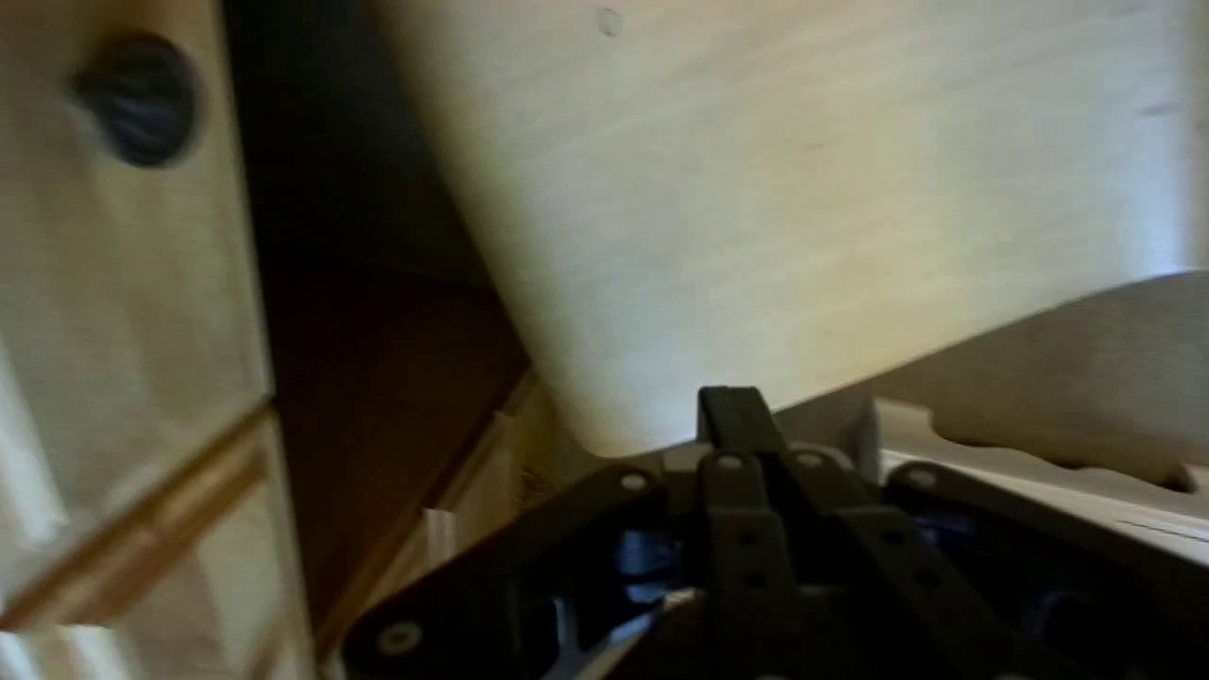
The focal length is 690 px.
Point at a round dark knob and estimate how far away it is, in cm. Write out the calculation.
Pixel: (147, 100)
Edge pixels: (99, 131), (190, 60)
Size in pixels = sqrt((190 - 99)^2 + (131 - 60)^2) = 115 px
True size: about 2.7 cm
Depth = focal length * true size / size in pixels = 690 * 2.7 / 115 = 16.2 cm
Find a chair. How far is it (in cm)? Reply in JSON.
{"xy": [755, 190], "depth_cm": 39.8}
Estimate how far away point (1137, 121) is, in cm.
33.9
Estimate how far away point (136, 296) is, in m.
0.20
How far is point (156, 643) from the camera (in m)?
0.26
